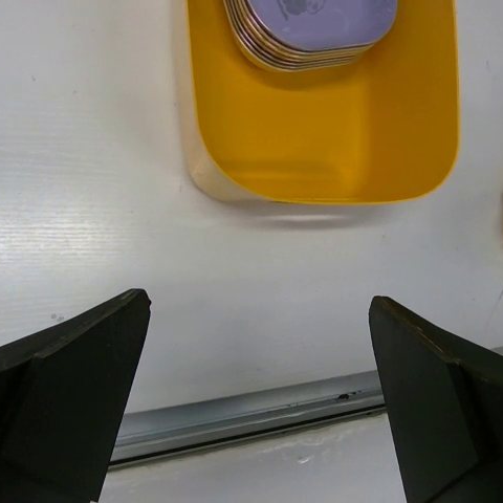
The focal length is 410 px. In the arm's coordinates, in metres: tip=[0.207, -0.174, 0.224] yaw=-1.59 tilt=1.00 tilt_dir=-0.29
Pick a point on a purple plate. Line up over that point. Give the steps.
Purple plate: at (307, 25)
Spot straight below the gripper: (169, 289)
Offset right in the picture ≈ 0.095 m
Offset up in the picture ≈ 0.216 m
Picture right, in the arm's axes = (cos(yaw), sin(yaw)) = (cos(-1.59), sin(-1.59)) = (-0.019, -1.000)
Picture up, in the arm's axes = (-sin(yaw), cos(yaw)) = (1.000, -0.019)
Move = offset right * picture right + offset up * picture up = 0.095 * (-0.019, -1.000) + 0.216 * (1.000, -0.019) = (0.214, -0.099) m
Target = tip + move = (0.207, -0.174) + (0.214, -0.099) = (0.421, -0.273) m
Length of the move = sqrt(0.214^2 + (-0.099)^2) = 0.236 m
Already lined up (within 0.02 m)? 0.236 >= 0.02, so no
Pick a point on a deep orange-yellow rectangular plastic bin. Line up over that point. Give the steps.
Deep orange-yellow rectangular plastic bin: at (363, 131)
Spot straight below the gripper: (169, 289)
Offset right in the picture ≈ 0.183 m
Offset up in the picture ≈ 0.158 m
Picture right, in the arm's axes = (cos(yaw), sin(yaw)) = (cos(-1.59), sin(-1.59)) = (-0.019, -1.000)
Picture up, in the arm's axes = (-sin(yaw), cos(yaw)) = (1.000, -0.019)
Move = offset right * picture right + offset up * picture up = 0.183 * (-0.019, -1.000) + 0.158 * (1.000, -0.019) = (0.155, -0.186) m
Target = tip + move = (0.207, -0.174) + (0.155, -0.186) = (0.362, -0.360) m
Length of the move = sqrt(0.155^2 + (-0.186)^2) = 0.242 m
Already lined up (within 0.02 m)? 0.242 >= 0.02, so no
